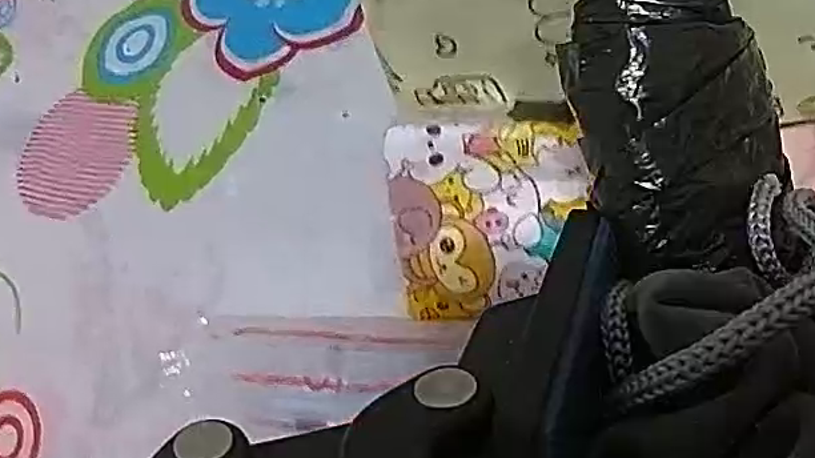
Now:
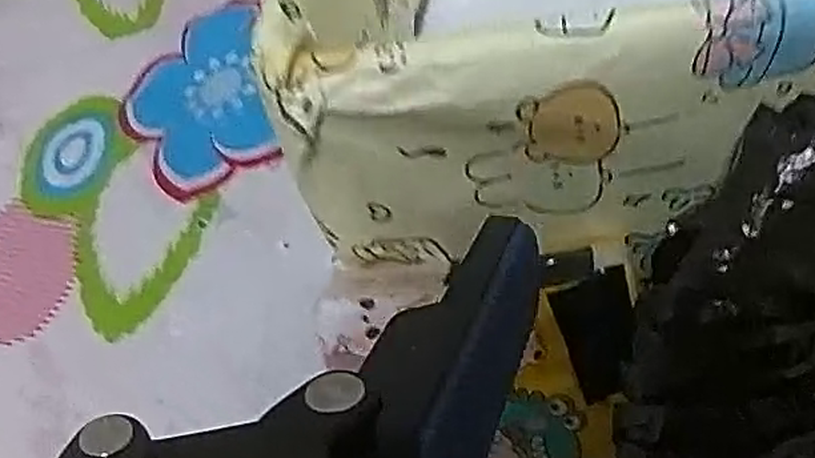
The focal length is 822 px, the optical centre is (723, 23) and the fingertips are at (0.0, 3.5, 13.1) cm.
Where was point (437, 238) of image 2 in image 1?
[497, 77]
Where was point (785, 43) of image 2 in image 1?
out of view
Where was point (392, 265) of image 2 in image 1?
[452, 105]
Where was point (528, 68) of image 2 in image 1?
out of view
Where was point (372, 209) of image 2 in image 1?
[438, 43]
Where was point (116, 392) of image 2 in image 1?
[171, 255]
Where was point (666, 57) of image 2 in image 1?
out of view
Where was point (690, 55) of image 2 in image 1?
out of view
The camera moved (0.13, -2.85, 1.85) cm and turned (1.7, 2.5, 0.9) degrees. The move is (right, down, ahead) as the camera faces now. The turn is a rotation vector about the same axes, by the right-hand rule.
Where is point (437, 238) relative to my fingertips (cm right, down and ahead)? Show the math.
Same point in image 1: (497, 77)
Lens distortion: too large to triangulate
Estimated depth ≈ 17.5 cm
Right of the camera ≈ -6.5 cm
Down from the camera ≈ 4.9 cm
Offset = (right, down, depth) - fingertips = (-6.5, 4.9, 17.5) - (0.0, 3.5, 13.1) = (-6.5, 1.4, 4.4) cm
Is that point where the fingertips would close? no
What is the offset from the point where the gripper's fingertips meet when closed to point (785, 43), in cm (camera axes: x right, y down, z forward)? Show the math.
Same point in image 1: out of view, so can't triangulate
Estimated depth ≈ 15.9 cm
Right of the camera = (x - centre x) · depth / focal length = (785 - 723) · 15.9 / 822 = 1.2 cm
Down from the camera = (y - centre y) · depth / focal length = (43 - 23) · 15.9 / 822 = 0.4 cm
Offset = (right, down, depth) - fingertips = (1.2, 0.4, 15.9) - (0.0, 3.5, 13.1) = (1.2, -3.1, 2.8) cm
Is that point where the fingertips would close? no
